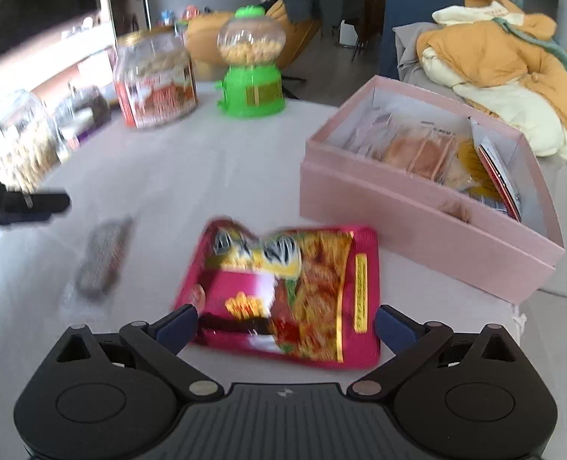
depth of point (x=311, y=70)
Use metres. Approximately 2.07 m.
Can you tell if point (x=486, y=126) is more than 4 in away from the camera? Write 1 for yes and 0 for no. 1
